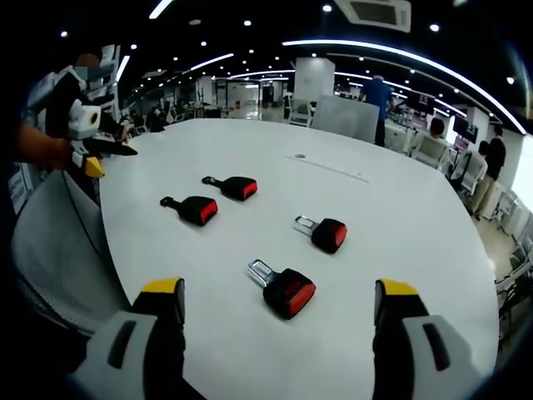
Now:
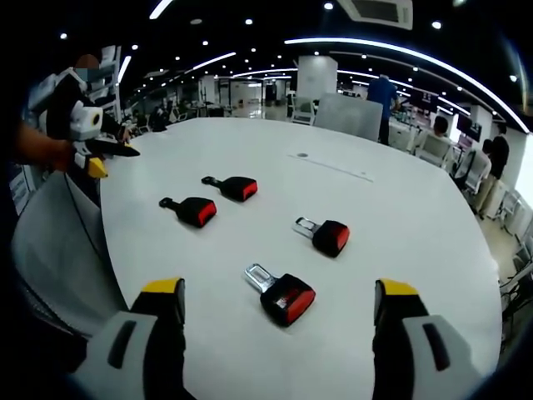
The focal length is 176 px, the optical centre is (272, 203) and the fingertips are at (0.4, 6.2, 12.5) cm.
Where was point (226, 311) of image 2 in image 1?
[229, 306]
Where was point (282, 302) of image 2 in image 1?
[284, 295]
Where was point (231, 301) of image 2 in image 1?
[233, 297]
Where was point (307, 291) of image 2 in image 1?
[308, 284]
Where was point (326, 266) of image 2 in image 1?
[325, 262]
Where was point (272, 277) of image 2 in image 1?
[274, 272]
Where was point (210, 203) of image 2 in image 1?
[211, 202]
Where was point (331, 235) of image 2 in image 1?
[329, 232]
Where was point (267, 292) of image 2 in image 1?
[269, 287]
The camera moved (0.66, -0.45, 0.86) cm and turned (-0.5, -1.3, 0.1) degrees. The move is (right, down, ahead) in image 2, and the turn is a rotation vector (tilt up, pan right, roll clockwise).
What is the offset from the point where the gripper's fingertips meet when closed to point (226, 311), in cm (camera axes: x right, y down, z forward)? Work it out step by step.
In image 1: (229, 306)
Lens distortion: too large to triangulate
Depth by eye: about 16.9 cm
Right of the camera: about -5.3 cm
Down from the camera: about 12.4 cm
From the fingertips = (right, down, depth) - fingertips = (-5.3, 12.4, 16.9) - (0.4, 6.2, 12.5) = (-5.7, 6.2, 4.4) cm
Would closing now pinch that exact spot? no
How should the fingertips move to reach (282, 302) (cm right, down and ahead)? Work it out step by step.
In image 1: (284, 295)
Lens distortion: too large to triangulate
Depth by eye: about 15.7 cm
Right of the camera: about 1.0 cm
Down from the camera: about 9.9 cm
From the fingertips = (right, down, depth) - fingertips = (1.0, 9.9, 15.7) - (0.4, 6.2, 12.5) = (0.6, 3.7, 3.2) cm
Would closing now pinch that exact spot? no
